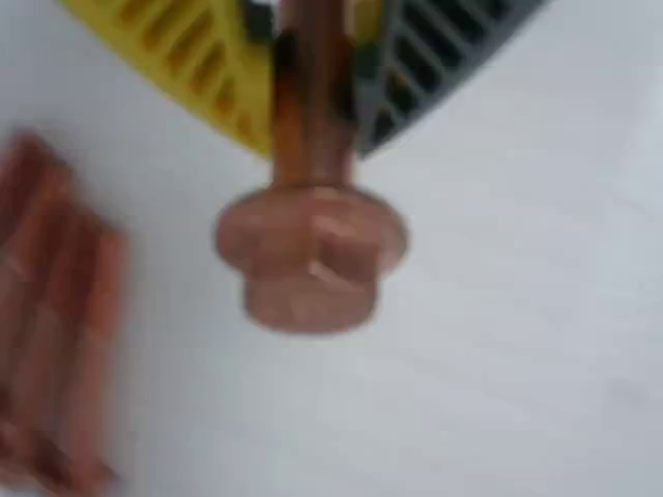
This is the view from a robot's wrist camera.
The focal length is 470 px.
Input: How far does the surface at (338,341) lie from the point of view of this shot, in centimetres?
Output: 24.4
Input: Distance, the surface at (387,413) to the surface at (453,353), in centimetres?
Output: 4.6
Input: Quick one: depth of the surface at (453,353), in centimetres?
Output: 24.5
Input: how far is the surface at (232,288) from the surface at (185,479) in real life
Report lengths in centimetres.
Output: 9.4
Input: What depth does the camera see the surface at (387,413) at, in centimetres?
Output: 23.6
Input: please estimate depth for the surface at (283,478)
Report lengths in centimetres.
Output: 22.8
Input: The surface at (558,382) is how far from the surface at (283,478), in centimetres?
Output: 14.7
